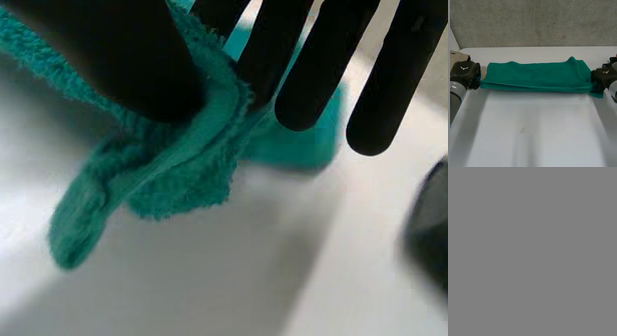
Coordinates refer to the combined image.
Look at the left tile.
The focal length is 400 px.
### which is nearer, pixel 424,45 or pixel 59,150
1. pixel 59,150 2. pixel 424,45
2

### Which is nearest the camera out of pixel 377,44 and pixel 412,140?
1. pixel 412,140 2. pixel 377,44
1

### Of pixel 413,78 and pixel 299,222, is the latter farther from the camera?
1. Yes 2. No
1

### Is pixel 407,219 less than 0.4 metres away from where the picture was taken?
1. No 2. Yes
2

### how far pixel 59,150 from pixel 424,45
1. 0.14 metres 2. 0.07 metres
1

